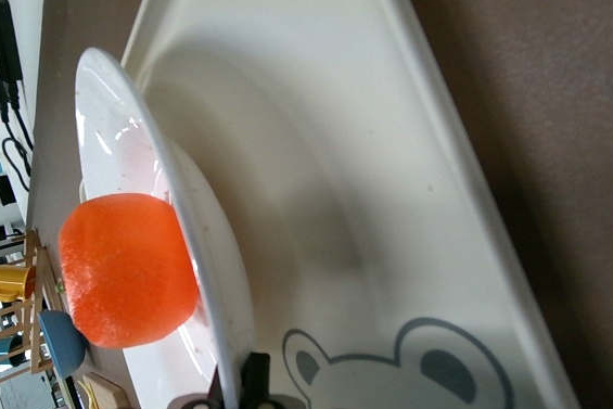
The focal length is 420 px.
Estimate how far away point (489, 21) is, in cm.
8.6
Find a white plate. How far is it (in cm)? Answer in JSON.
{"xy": [127, 156], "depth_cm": 22.4}
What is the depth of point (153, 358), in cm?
27.2
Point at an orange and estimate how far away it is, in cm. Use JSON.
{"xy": [130, 281], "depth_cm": 16.4}
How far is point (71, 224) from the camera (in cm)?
17.2
